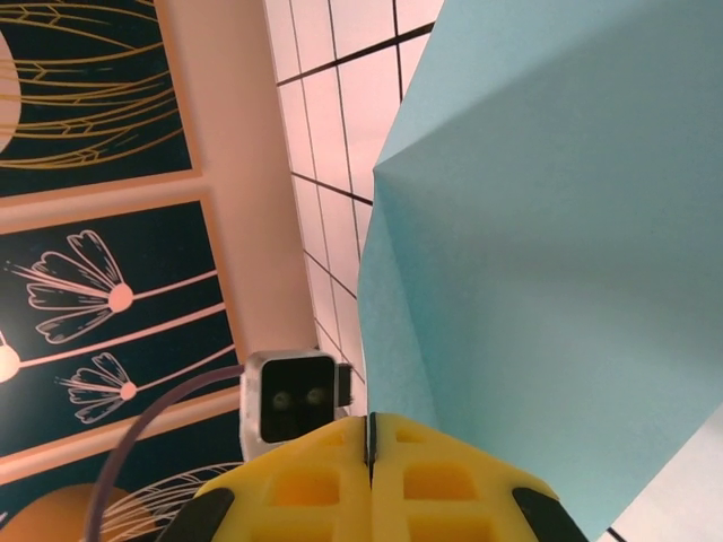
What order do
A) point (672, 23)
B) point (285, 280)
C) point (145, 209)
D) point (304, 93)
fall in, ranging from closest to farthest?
point (672, 23)
point (304, 93)
point (145, 209)
point (285, 280)

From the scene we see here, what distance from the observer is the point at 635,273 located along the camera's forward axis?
134 mm

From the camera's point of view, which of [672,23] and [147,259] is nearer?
[672,23]

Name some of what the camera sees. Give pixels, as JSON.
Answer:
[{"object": "paper", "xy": [566, 226]}]

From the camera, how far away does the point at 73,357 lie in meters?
0.62

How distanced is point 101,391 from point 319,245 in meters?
0.41

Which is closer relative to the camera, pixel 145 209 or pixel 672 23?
pixel 672 23

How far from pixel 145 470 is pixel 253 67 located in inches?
24.65

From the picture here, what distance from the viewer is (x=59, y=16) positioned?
505 mm

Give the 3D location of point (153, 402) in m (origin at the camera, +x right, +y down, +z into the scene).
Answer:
(-0.318, 0.194, 0.677)

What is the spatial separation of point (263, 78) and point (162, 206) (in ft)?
0.72

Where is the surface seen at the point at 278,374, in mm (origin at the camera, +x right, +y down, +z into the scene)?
(-41, 49, 220)

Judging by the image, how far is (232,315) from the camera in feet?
2.25

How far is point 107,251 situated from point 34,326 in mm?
138

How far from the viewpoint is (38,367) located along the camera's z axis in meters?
0.60

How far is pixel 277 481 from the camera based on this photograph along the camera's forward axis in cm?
6.9

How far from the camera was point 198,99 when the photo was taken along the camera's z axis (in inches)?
22.88

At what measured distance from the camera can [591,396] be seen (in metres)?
0.15
